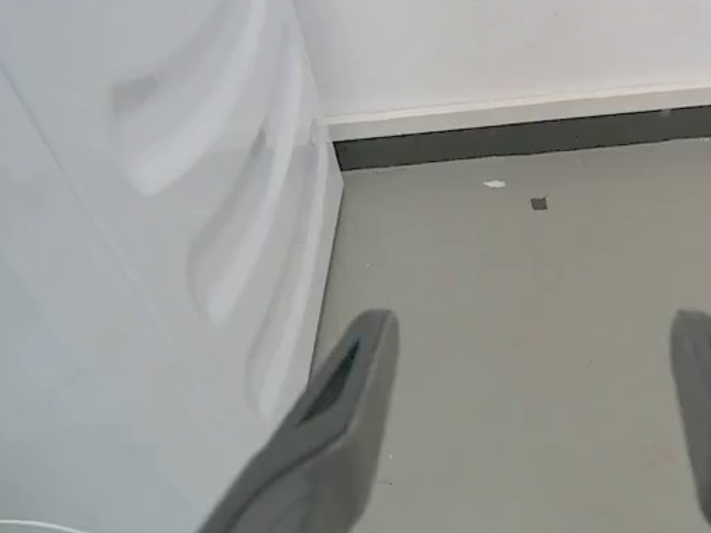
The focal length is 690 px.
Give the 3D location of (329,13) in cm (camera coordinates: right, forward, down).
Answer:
(-2.4, 73.1, -25.7)

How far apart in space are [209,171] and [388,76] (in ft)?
1.20

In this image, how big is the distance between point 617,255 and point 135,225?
460 millimetres

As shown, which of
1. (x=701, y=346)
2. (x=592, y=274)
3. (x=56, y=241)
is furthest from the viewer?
(x=592, y=274)

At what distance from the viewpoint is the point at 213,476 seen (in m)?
0.41

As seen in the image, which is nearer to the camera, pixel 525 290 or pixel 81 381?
pixel 81 381

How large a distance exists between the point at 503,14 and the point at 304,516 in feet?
2.31

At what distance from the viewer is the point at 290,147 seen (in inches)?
25.22

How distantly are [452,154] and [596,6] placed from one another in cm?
23.1

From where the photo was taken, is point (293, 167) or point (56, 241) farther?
point (293, 167)

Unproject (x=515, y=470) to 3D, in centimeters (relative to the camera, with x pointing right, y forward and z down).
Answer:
(12.0, 51.1, 15.7)

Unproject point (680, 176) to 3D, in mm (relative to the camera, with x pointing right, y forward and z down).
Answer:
(356, 713, -102)

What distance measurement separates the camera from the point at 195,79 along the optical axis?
452 millimetres

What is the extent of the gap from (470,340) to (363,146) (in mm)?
307

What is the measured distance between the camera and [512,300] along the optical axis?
0.64 meters

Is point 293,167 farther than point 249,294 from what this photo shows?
Yes

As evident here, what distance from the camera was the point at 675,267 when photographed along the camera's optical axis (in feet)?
2.03

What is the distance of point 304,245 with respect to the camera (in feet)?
2.14

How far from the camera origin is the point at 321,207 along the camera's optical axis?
73.2 centimetres

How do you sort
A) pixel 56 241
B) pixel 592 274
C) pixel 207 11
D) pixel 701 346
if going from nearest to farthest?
pixel 701 346 < pixel 56 241 < pixel 207 11 < pixel 592 274

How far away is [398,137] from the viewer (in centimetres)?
80.8

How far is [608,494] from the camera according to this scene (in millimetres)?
475
